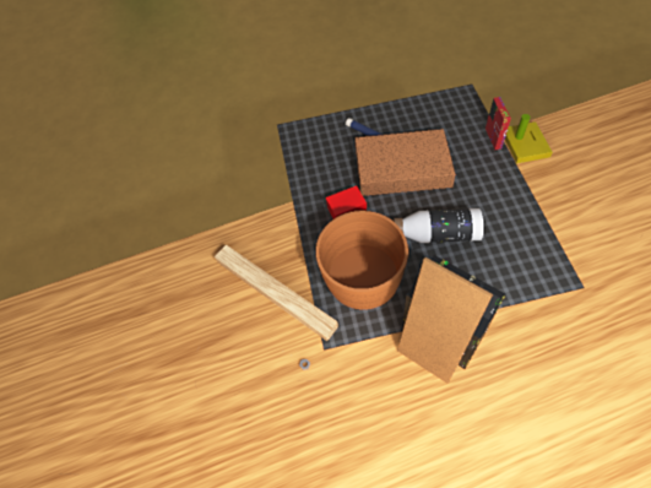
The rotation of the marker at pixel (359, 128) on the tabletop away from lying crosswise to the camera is 37 deg.
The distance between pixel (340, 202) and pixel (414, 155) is 6.1 inches.
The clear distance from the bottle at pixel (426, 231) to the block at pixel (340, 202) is 2.0 inches.
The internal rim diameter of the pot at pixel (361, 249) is 4.7 inches.
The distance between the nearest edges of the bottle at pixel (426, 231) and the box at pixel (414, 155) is 2.4 inches.
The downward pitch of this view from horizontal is 60 deg.
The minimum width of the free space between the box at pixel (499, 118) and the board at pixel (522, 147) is 0.5 inches.
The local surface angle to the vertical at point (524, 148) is 90 deg.
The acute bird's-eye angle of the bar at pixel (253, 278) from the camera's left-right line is 37 deg.
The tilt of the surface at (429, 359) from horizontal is 79 deg.
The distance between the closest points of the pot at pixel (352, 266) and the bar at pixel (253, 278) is 1.1 inches.
